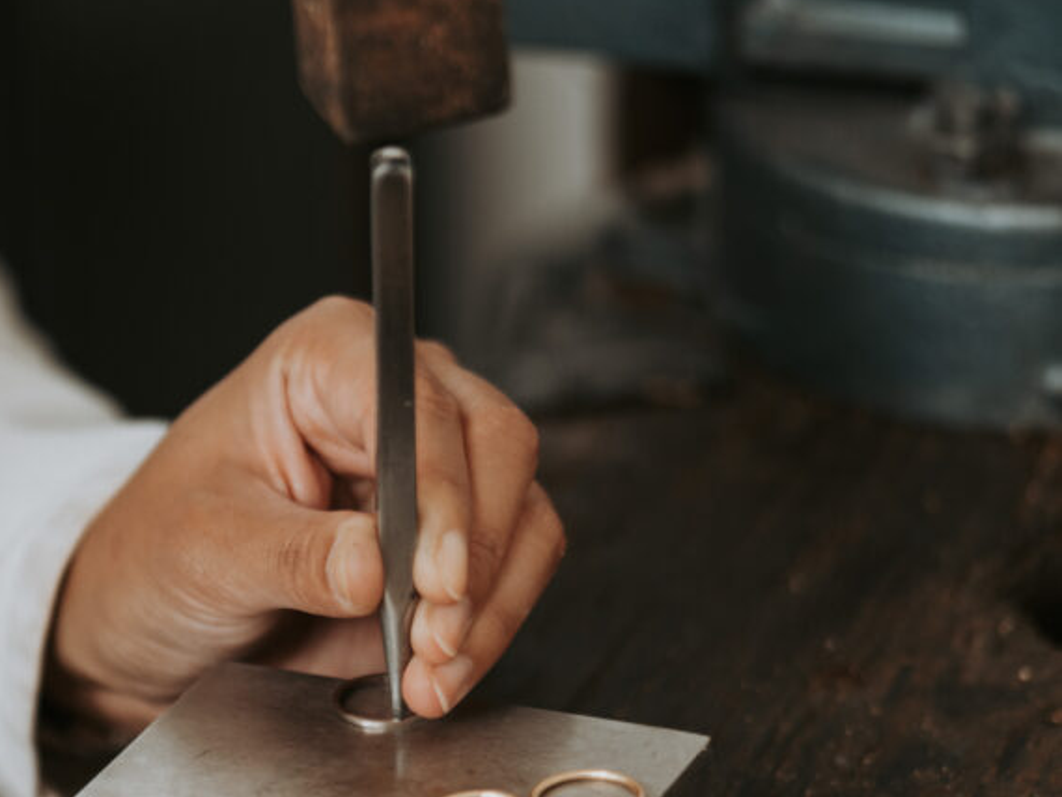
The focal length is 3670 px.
### Which of these is closer to the viewer: the metal punch tool or the spot at pixel (715, 448)?
the metal punch tool

### What's the distance from my viewpoint to the spot at pixel (301, 725)?
69.5 cm

### how far between the spot at pixel (751, 570) and the spot at pixel (715, 448)
7.7 cm

### What depth would a depth sensor at the camera report for the spot at pixel (751, 570)?
84.9 cm

### Please tell me the depth of the spot at pixel (200, 622) as seen from the camera.
77.0 cm

### What distance is there between the spot at pixel (200, 622) and the metal punch tool at (394, 400)?
10.7 cm

